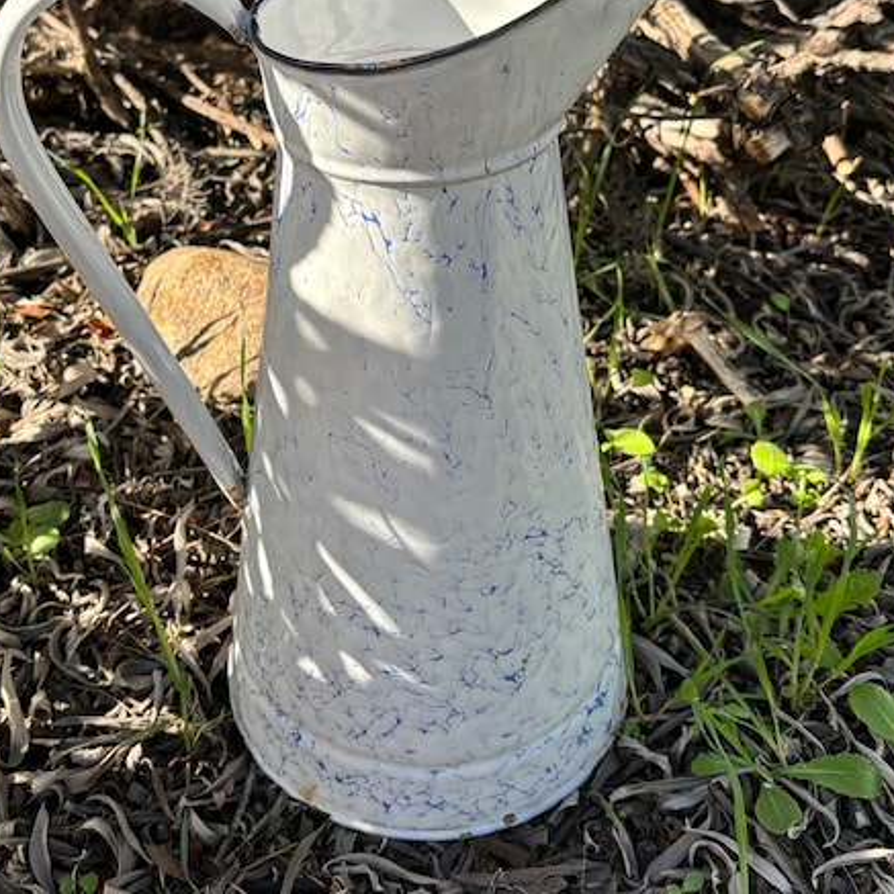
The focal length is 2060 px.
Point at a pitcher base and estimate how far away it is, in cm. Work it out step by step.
Location: (428, 784)
Edges: (264, 772), (588, 772)
Size in the image = 588 - 264 = 324 px
Real size: about 13.4 cm
Distance from the camera = focal length * real size / size in the image = 2060 * 13.4 / 324 = 85.2 cm
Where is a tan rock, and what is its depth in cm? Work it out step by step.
Location: (209, 316)
Edges: (187, 246), (236, 399)
Size in the image = sqrt((236 - 187)^2 + (399 - 246)^2) = 161 px
Real size: about 8.5 cm
Distance from the camera = focal length * real size / size in the image = 2060 * 8.5 / 161 = 108.8 cm
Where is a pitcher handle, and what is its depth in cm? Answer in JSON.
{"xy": [54, 187], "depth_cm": 79.6}
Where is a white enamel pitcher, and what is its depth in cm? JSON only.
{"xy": [412, 348], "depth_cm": 77.1}
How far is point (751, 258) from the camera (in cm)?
122.5
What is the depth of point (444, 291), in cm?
76.2
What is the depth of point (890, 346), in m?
1.167
